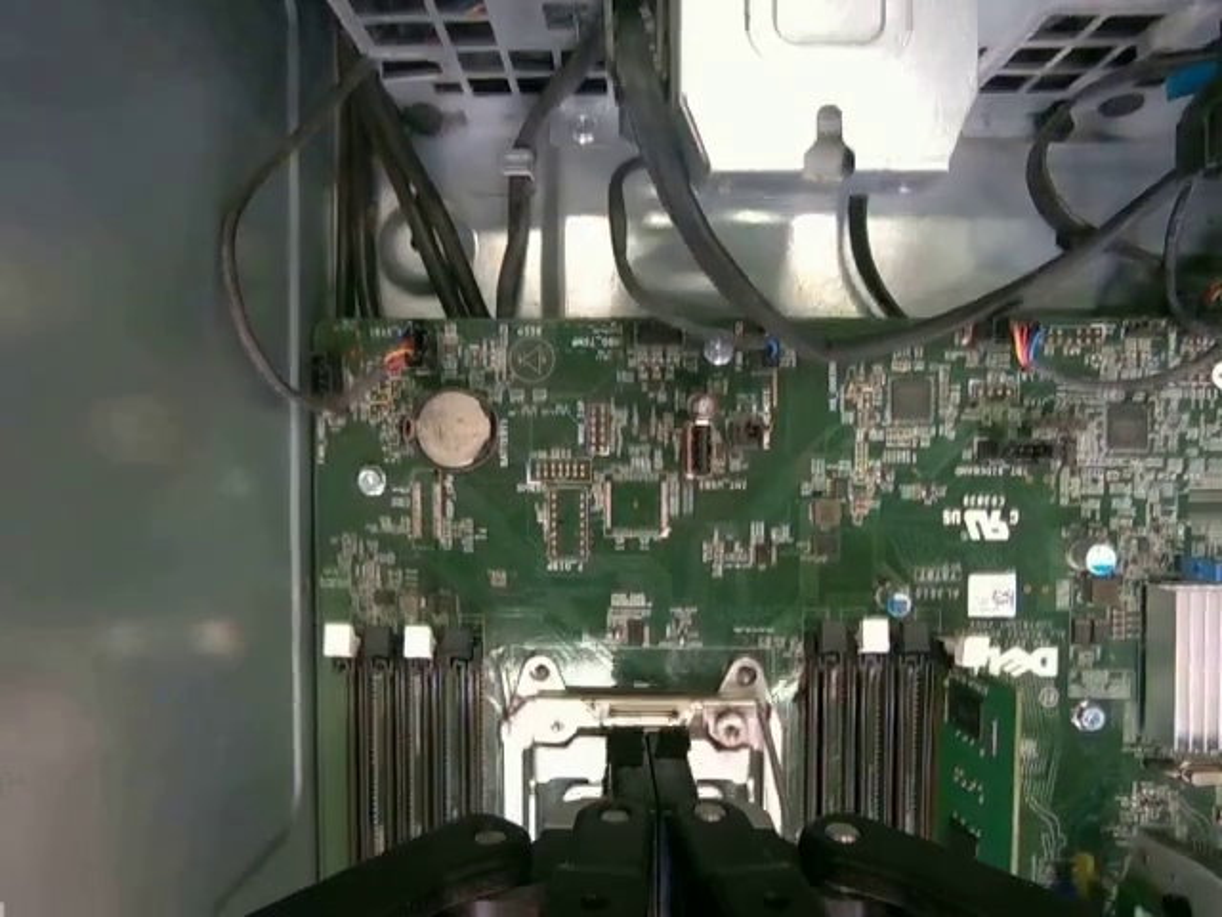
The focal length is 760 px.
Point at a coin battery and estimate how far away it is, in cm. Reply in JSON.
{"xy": [453, 426], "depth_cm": 20.0}
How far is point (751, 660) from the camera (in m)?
0.204
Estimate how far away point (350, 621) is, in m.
0.208
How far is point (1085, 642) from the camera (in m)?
0.202
